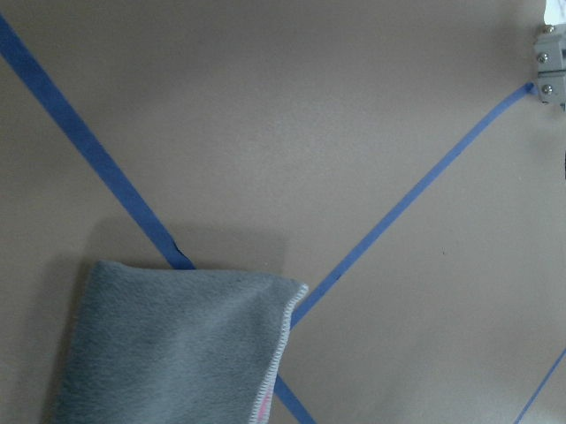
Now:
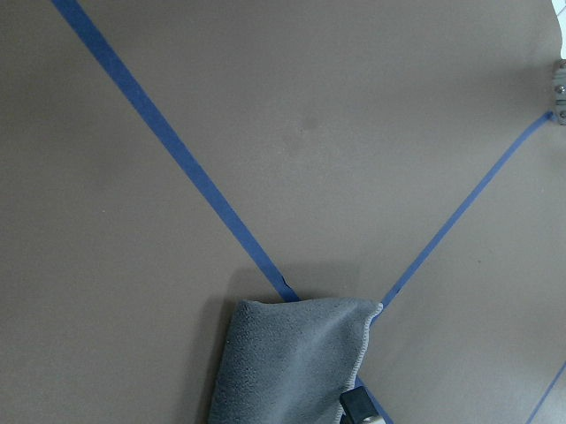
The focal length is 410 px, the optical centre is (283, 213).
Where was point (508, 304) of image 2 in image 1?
[477, 307]
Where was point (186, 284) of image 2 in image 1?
[19, 233]
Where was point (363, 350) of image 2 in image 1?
[282, 345]
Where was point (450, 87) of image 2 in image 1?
[410, 29]
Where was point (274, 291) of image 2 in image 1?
[160, 258]
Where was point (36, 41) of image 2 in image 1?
out of view
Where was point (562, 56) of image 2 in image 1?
[546, 21]
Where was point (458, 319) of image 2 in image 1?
[416, 320]
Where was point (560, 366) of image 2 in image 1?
[537, 386]
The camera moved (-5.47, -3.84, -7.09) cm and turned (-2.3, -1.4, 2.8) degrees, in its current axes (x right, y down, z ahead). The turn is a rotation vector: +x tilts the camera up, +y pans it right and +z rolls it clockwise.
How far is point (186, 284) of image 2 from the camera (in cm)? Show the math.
Same point in image 1: (19, 233)
Lens distortion: small
Without the rotation = (19, 233) rotated by (2.3, 1.4, -2.8) degrees = (34, 229)
Parallax in x = 34 - 186 = -152 px
Pixels from centre = 34 - 283 = -249 px
Depth = (focal length × move right - pixels from centre × move ahead) / parallax = (410 × (-5.47) - (-249) × (-7.09)) / (-152) = (-2242.7 - 1765.41) / (-152) = -4008.11 / (-152) = 26.4 cm
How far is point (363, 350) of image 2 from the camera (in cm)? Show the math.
Same point in image 1: (282, 345)
Lens distortion: small
Without the rotation = (282, 345) rotated by (2.3, 1.4, -2.8) degrees = (298, 327)
Parallax in x = 298 - 363 = -65 px
Pixels from centre = 298 - 283 = 15 px
Depth = (focal length × move right - pixels from centre × move ahead) / parallax = (410 × (-5.47) - 15 × (-7.09)) / (-65) = (-2242.7 - (-106.35)) / (-65) = -2136.35 / (-65) = 32.9 cm
